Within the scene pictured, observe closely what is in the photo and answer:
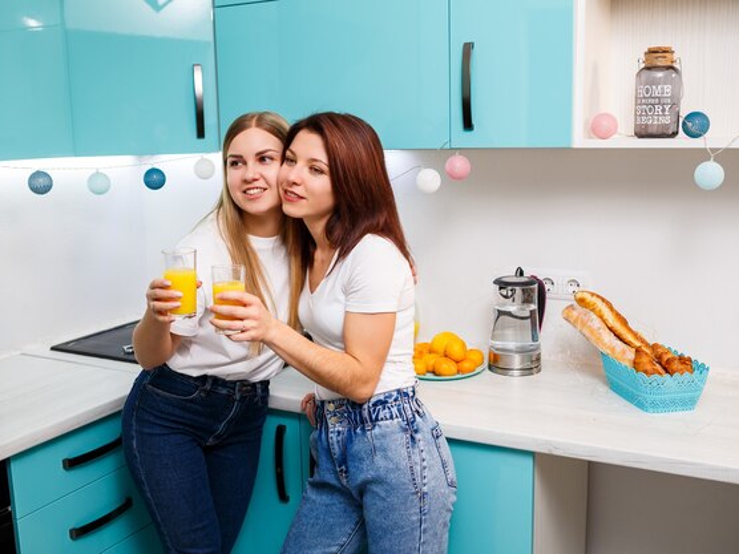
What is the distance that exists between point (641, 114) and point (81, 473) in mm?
1551

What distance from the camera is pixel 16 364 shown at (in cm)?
233

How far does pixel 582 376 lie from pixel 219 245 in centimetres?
100

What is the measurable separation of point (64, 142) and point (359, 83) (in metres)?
0.81

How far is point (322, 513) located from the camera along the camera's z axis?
1.76 metres

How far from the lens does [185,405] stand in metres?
1.87

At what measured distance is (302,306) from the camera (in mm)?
1778

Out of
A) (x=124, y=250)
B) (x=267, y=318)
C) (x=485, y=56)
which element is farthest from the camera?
(x=124, y=250)

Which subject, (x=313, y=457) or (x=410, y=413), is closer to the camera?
(x=410, y=413)

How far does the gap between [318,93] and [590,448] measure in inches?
42.5

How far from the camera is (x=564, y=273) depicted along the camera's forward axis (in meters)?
2.29

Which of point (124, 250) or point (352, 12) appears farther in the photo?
point (124, 250)

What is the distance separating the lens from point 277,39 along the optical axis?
7.09 feet

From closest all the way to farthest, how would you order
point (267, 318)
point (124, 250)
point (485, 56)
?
point (267, 318), point (485, 56), point (124, 250)

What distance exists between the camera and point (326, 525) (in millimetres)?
1748

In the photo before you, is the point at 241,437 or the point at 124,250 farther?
the point at 124,250

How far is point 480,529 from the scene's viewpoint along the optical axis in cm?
190

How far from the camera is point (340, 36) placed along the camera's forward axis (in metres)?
2.08

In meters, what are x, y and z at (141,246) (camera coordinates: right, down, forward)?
(-0.78, -0.10, 2.88)

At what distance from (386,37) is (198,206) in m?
1.03

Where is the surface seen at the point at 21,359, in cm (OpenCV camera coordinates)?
(-99, 23, 239)

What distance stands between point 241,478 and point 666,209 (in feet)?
4.14

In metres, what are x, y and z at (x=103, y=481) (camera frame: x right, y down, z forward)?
(-0.65, 0.50, 2.04)
